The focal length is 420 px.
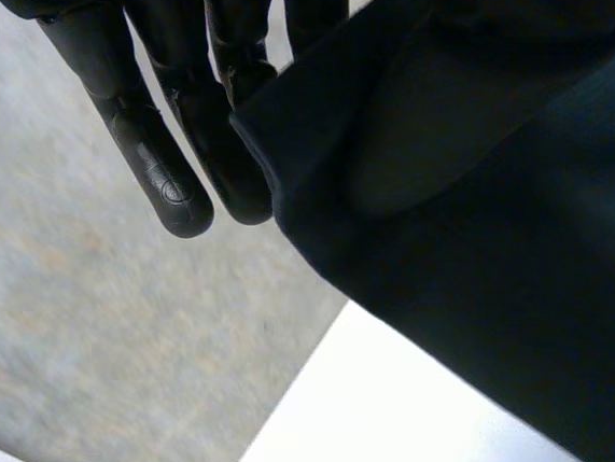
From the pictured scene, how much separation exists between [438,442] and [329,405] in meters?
0.221

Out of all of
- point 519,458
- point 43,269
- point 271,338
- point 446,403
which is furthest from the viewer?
point 271,338

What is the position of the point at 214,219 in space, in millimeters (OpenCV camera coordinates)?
(-153, -20, 694)

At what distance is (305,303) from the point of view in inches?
29.53

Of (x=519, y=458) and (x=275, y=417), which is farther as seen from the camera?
(x=275, y=417)

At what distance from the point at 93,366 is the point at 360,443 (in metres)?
0.424

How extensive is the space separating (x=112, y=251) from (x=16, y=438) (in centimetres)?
31.1

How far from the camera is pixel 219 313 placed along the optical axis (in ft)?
2.311

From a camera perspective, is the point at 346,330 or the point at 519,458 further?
the point at 346,330

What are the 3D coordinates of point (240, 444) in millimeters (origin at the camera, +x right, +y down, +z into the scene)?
(-116, 369, 727)

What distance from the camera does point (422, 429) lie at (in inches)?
17.42

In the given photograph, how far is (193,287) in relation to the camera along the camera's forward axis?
689 mm

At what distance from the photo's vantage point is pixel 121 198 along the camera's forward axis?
2.128ft

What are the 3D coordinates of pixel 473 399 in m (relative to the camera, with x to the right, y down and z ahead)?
(0.163, 0.165, 0.417)

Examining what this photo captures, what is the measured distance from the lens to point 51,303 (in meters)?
0.626

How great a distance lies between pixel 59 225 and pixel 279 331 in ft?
1.274

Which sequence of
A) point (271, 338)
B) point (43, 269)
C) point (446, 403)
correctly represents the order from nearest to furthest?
point (446, 403) < point (43, 269) < point (271, 338)

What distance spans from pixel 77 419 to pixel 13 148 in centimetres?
42.2

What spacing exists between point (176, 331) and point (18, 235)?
273mm

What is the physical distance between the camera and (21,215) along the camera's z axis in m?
0.608

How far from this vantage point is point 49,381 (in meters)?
0.630

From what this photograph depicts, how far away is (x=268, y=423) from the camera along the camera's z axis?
0.724 metres

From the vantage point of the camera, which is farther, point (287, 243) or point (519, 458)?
point (287, 243)
